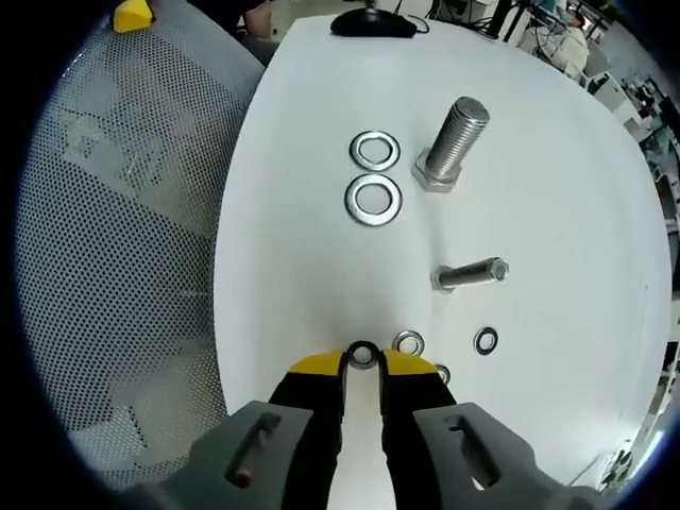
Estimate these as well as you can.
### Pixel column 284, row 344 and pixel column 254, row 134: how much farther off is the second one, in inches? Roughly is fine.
1 inch

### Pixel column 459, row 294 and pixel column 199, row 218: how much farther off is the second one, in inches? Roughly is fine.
1 inch

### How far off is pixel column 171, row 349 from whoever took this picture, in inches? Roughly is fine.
5 inches

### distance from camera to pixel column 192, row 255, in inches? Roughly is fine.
6 inches

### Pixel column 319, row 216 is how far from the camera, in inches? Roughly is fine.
6 inches

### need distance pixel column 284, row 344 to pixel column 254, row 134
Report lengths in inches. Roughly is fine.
6 inches

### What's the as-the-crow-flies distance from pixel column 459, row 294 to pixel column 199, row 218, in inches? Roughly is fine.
8 inches

